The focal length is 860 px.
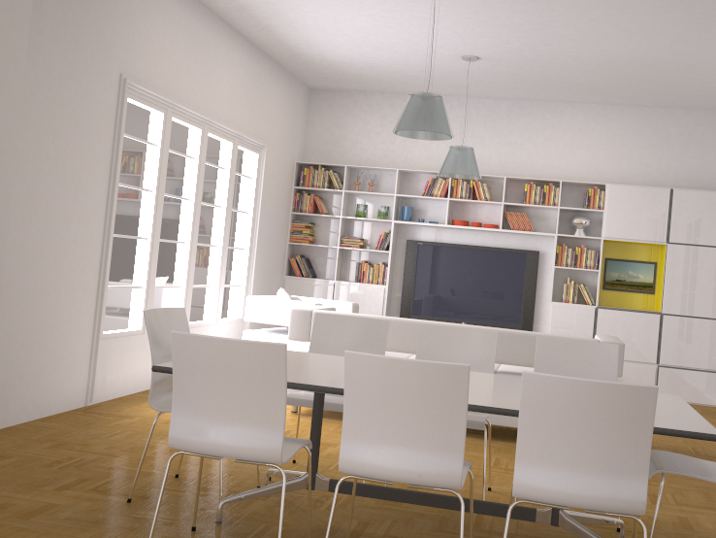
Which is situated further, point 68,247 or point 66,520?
point 68,247

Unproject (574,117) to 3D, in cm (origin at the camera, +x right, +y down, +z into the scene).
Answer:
(270, -189, 1058)

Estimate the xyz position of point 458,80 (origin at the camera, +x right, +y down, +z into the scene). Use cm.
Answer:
(118, -221, 996)

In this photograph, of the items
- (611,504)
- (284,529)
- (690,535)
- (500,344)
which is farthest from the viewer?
(500,344)

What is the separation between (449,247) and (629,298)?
7.41 ft

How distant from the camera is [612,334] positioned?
10.1m

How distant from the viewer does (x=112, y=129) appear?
6.52 metres

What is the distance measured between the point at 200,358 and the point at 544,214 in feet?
25.7

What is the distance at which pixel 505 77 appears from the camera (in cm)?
957

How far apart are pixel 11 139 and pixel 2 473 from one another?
189 cm

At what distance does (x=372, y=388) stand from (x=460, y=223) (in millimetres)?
7481

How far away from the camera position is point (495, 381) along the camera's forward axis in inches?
173

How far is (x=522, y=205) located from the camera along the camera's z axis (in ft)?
33.9

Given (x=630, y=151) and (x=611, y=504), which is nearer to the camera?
(x=611, y=504)

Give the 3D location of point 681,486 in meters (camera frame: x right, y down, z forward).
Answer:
(2.13, 1.42, 5.65)

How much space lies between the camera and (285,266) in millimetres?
10993

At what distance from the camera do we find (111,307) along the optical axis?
22.6 ft

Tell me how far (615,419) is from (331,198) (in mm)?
8353

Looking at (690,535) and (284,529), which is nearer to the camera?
(284,529)

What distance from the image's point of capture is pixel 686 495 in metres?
5.39

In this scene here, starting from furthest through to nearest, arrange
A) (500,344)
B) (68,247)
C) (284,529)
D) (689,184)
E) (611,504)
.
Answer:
(689,184) > (500,344) > (68,247) > (284,529) > (611,504)

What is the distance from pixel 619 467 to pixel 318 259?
8286 millimetres

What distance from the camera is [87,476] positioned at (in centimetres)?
466
